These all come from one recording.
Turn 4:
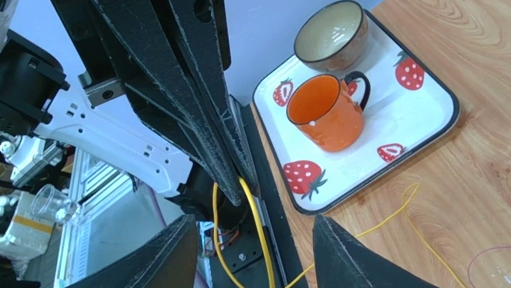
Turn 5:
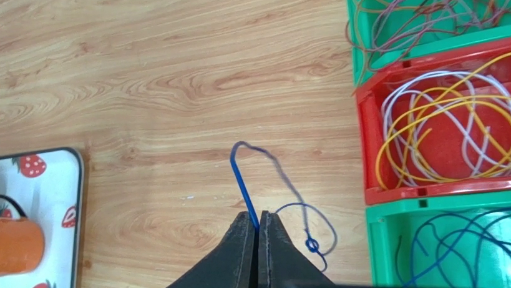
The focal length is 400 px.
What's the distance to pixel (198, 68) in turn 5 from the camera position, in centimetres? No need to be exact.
56
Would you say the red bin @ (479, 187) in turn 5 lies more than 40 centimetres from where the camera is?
no
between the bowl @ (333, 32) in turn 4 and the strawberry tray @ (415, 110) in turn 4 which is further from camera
bowl
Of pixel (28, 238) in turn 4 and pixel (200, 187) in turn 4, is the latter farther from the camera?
no
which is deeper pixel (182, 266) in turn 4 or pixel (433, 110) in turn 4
pixel (433, 110) in turn 4
